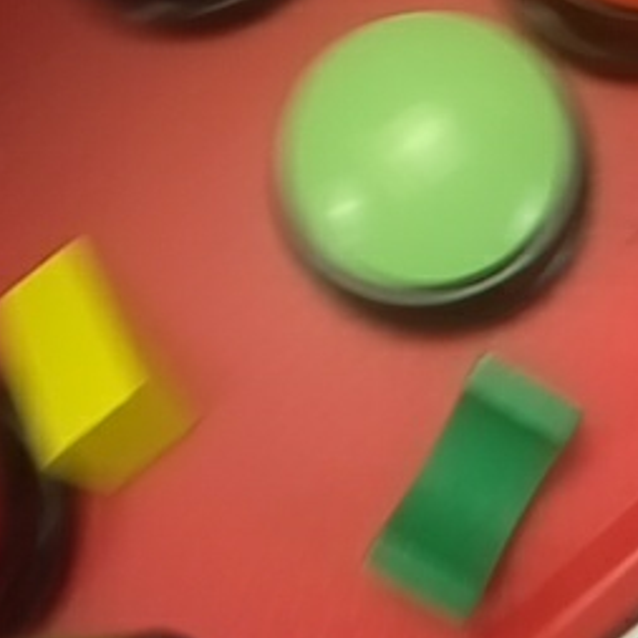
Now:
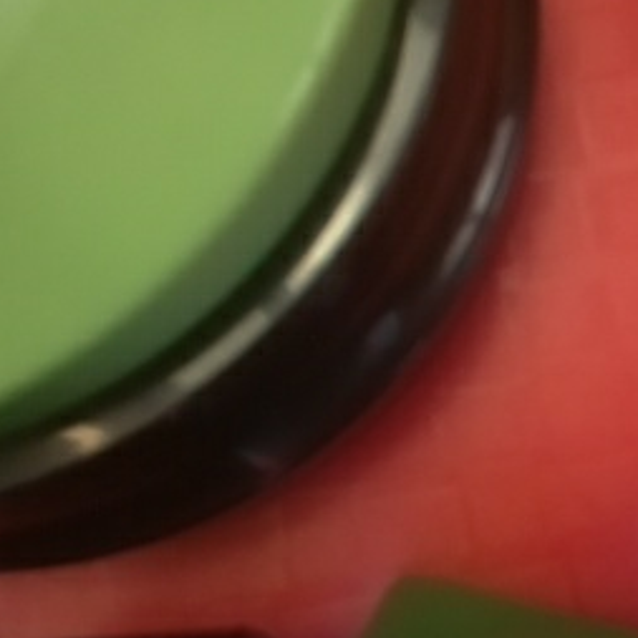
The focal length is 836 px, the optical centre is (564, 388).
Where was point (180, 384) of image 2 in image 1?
[472, 290]
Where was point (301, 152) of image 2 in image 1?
[518, 246]
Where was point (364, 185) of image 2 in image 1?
[528, 255]
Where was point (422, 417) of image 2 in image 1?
[520, 321]
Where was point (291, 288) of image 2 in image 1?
[504, 274]
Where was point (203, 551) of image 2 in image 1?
[443, 344]
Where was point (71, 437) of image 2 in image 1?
[443, 296]
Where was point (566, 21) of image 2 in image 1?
[598, 208]
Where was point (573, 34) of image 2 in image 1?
[599, 213]
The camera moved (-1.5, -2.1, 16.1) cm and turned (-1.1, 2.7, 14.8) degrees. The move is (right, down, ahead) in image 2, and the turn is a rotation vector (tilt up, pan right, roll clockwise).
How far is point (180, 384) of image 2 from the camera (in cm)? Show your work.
Same point in image 1: (472, 290)
Lens distortion: small
With the camera's turn undone = (472, 290) rotated by (1.1, -2.7, -14.8) degrees = (408, 305)
Shift in x = 408 − 180 = 228 px
Pixels from centre = 408 − 564 = -156 px
Depth = (focal length × move right − pixels from centre × move ahead) ÷ shift = (836 × (-1.5) − (-156) × 16.1) ÷ 228 = (-1254 − (-2511.6)) ÷ 228 = 1257.6 ÷ 228 = 5.5 cm
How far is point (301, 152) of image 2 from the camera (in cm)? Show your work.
Same point in image 1: (518, 246)
Lens distortion: small
With the camera's turn undone = (518, 246) rotated by (1.1, -2.7, -14.8) degrees = (441, 251)
Shift in x = 441 − 301 = 140 px
Pixels from centre = 441 − 564 = -123 px
Depth = (focal length × move right − pixels from centre × move ahead) ÷ shift = (836 × (-1.5) − (-123) × 16.1) ÷ 140 = (-1254 − (-1980.3)) ÷ 140 = 726.3 ÷ 140 = 5.2 cm
